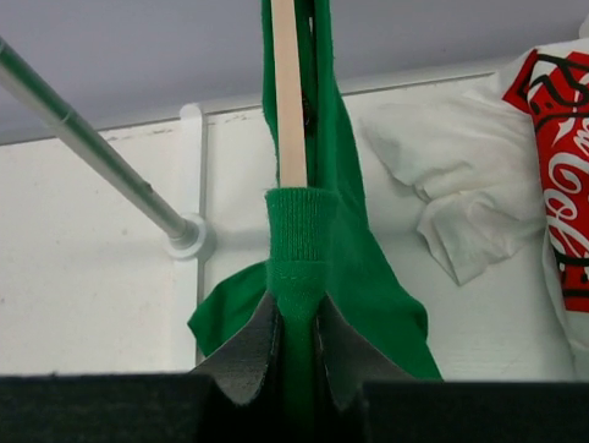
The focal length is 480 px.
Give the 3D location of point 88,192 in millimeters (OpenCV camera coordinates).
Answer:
(-277, -38, 651)

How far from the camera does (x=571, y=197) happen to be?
15.95 inches

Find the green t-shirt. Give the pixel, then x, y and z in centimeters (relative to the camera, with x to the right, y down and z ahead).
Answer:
(301,242), at (0.2, 0.5, 11.3)

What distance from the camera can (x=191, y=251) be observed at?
54.1 cm

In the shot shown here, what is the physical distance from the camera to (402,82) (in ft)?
1.985

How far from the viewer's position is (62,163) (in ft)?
2.249

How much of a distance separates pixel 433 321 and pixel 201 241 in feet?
0.866

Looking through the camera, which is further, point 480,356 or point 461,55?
point 461,55

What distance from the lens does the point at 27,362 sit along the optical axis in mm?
568

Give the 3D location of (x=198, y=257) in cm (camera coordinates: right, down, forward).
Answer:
(-10.8, 4.1, 54.6)

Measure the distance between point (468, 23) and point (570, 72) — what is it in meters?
0.137

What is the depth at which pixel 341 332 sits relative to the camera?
0.355 feet

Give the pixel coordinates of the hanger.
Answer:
[287,71]

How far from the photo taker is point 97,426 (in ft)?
0.105

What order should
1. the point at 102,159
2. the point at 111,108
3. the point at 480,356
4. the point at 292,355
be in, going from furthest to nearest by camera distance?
1. the point at 111,108
2. the point at 480,356
3. the point at 102,159
4. the point at 292,355

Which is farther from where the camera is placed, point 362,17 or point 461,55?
point 461,55

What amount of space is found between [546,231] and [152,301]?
0.425 m

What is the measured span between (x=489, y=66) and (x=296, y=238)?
1.844ft

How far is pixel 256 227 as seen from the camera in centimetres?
56.5
